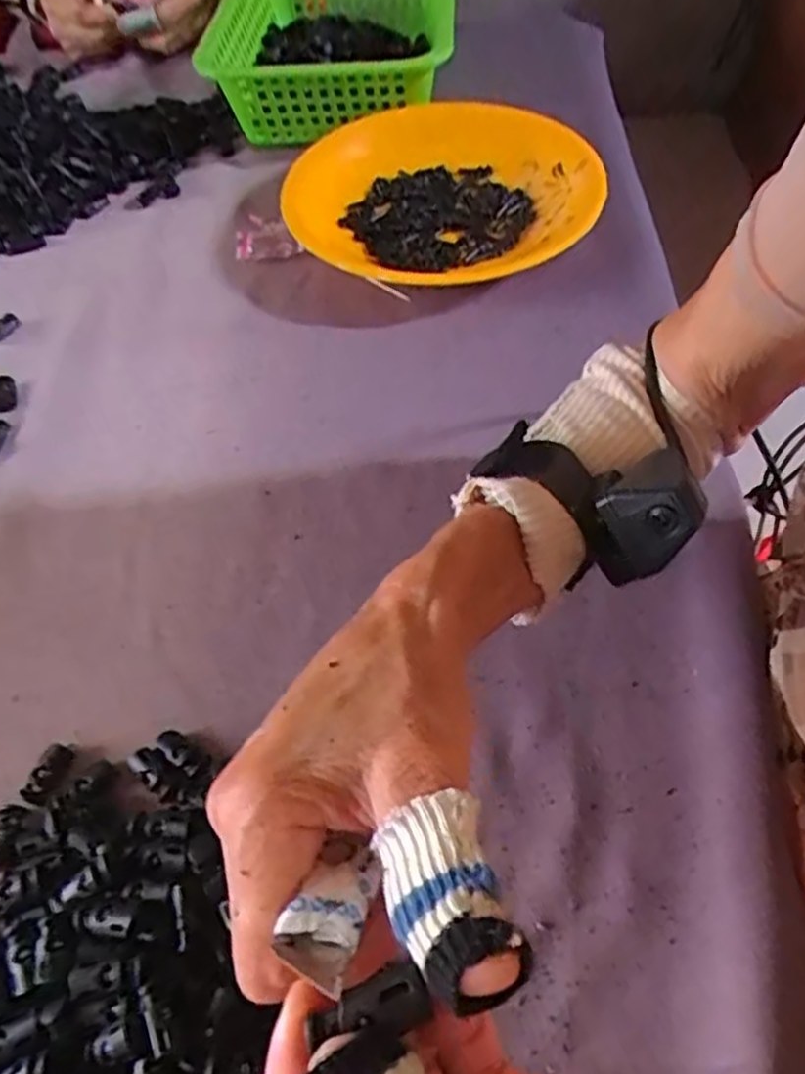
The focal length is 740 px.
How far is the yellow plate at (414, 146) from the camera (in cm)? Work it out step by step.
Edges: (280, 194), (607, 194)
Actual span ≈ 26.0 cm
Span in the image = 607 - 280 = 327 px
Distance = focal length * actual span / span in the image = 740 * 26.0 / 327 = 58.8 cm
